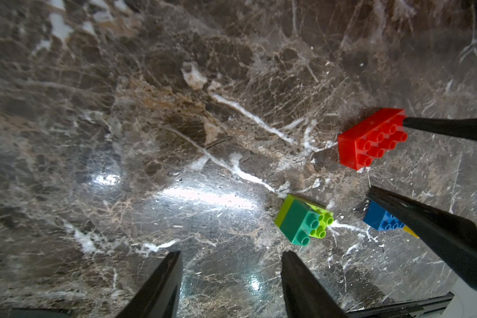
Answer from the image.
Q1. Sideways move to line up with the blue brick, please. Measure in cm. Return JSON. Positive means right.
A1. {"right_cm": 18.3}

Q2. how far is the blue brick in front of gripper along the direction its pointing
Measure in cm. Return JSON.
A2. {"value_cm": 9.9}

